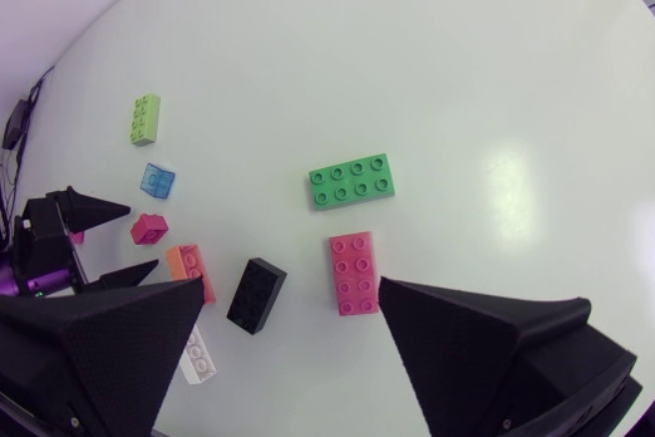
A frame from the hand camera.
[request] What's the as-the-crow-flies distance from the long green plastic brick seen at (x=351, y=182) to the small blue brick seen at (x=157, y=181) in cm?
[reply] Looks like 20.7 centimetres.
[request] How long is the long green plastic brick seen at (x=351, y=182) in actual size in cm?
[reply] About 6.2 centimetres, I think.
[request] Please work out how wide the long green plastic brick seen at (x=351, y=182) is. Report lengths in cm.
[reply] The long green plastic brick seen at (x=351, y=182): about 3.2 centimetres.
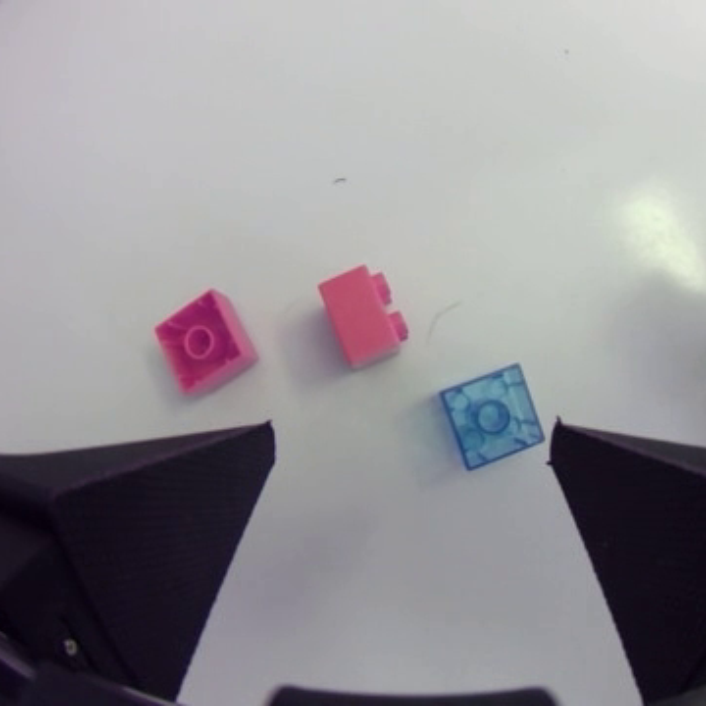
[request] What's the as-the-crow-flies distance from the small red plastic brick seen at (x=204, y=342) to the small translucent blue brick seen at (x=489, y=403) in cm?
[reply] Looks like 11.5 centimetres.
[request] Please work out how wide the small translucent blue brick seen at (x=489, y=403) is. Report lengths in cm.
[reply] The small translucent blue brick seen at (x=489, y=403): about 3.1 centimetres.
